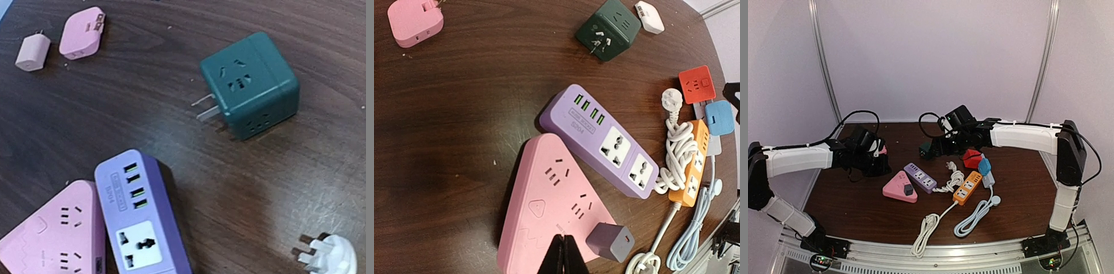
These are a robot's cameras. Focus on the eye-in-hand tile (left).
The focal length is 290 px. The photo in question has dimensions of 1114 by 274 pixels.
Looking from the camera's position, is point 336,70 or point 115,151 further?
point 115,151

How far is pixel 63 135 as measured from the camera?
12.19 inches

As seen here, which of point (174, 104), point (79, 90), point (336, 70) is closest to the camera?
point (336, 70)

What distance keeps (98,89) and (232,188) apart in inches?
7.18

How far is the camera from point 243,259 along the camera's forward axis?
0.695 feet

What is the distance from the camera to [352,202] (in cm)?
19.4

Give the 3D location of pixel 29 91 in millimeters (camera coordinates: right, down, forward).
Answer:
(-212, -64, 356)

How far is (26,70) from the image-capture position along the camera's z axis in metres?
0.363

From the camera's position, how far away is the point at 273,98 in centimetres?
18.4

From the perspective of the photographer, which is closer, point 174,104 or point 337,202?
point 337,202

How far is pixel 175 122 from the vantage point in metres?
0.265

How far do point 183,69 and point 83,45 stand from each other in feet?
0.431

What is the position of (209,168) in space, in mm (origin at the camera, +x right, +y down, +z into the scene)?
(22, 27, 242)

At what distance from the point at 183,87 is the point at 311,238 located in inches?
6.90

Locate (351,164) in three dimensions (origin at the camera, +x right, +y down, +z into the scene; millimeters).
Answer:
(134, 22, 202)

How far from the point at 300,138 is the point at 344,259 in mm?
104

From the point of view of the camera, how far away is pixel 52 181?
0.978 feet

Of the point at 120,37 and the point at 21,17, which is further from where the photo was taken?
the point at 21,17

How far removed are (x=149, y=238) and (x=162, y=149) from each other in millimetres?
83

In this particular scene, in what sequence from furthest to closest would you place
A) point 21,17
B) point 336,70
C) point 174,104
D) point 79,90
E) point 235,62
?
1. point 21,17
2. point 79,90
3. point 174,104
4. point 336,70
5. point 235,62

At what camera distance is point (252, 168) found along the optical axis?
0.230 meters

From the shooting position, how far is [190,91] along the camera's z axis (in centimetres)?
26.8

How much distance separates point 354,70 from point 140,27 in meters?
0.231
